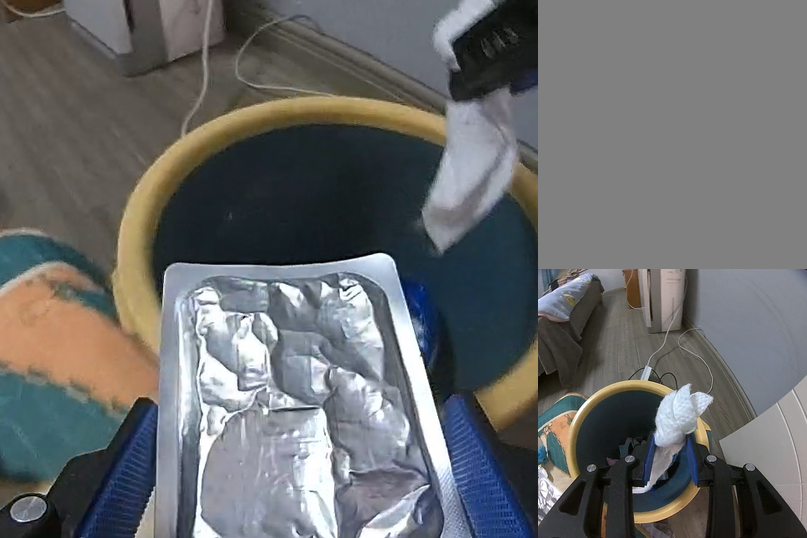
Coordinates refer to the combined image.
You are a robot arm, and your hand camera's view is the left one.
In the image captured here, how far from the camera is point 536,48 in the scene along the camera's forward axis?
0.124 meters

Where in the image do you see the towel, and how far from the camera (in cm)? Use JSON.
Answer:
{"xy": [474, 167], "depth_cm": 19.9}

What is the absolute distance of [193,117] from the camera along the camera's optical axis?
2.663 ft

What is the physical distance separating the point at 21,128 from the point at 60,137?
0.106 m

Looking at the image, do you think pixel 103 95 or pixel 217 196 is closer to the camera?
pixel 217 196

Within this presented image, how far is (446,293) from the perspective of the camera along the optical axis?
1.283 ft

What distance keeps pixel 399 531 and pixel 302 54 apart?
2.993 feet

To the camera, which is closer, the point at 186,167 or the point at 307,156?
the point at 186,167

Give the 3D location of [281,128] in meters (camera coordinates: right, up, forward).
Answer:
(0.008, 0.099, 0.351)

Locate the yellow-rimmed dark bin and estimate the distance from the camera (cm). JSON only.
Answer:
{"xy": [141, 216], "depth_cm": 27.5}

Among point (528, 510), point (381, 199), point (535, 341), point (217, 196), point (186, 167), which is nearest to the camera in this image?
point (528, 510)

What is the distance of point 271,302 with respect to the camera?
0.433ft

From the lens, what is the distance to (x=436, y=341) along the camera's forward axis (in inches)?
15.12

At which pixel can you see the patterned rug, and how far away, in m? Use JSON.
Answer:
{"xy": [16, 341], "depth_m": 0.264}

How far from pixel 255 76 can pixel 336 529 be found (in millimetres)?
887

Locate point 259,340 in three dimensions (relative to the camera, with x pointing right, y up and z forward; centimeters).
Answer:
(-0.2, -1.7, 12.5)

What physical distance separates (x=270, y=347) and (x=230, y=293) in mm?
20

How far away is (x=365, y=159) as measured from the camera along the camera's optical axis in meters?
0.372

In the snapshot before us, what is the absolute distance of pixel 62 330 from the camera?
26.9 cm

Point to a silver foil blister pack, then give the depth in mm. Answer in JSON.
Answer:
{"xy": [299, 434], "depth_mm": 108}

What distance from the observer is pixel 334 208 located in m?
0.405
